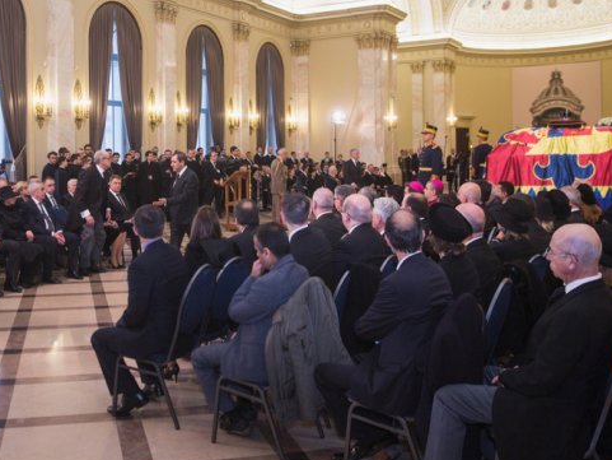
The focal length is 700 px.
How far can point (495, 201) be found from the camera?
7965 mm

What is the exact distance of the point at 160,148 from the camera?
18.2m

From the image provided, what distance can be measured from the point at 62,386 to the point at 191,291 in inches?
62.1

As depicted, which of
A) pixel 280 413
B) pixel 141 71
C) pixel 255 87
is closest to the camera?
pixel 280 413

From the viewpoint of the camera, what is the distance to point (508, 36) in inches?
1289

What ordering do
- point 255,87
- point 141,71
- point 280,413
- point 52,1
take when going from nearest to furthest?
point 280,413
point 52,1
point 141,71
point 255,87

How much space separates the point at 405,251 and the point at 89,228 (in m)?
7.37

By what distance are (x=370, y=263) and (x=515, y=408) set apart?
2071mm

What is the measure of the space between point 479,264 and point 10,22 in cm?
1288

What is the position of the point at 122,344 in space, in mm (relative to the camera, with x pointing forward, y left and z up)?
(4482, 1192, -745)

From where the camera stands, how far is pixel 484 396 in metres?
3.27

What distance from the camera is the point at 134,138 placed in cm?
1740

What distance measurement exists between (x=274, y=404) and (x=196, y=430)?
0.78m

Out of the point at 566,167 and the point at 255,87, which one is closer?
the point at 566,167

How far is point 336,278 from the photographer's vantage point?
5.00m

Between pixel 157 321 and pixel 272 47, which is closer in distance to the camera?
pixel 157 321

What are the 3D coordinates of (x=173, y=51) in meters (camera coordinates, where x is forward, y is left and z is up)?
(18.25, 3.54, 4.77)

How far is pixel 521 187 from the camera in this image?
11232 millimetres

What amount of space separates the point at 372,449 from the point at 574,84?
3111 centimetres

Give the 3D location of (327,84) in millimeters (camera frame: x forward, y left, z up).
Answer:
(24242, -745, 5063)

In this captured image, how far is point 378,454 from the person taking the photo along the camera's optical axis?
3941mm

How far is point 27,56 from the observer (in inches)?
570

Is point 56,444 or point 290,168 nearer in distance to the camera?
point 56,444
